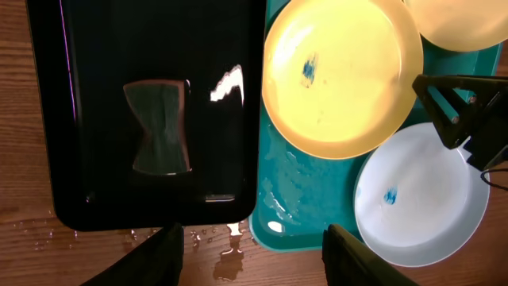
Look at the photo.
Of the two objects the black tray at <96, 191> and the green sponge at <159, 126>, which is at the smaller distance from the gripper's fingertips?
the green sponge

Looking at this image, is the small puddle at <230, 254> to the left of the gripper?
yes

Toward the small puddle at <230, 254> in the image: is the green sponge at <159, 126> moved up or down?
down

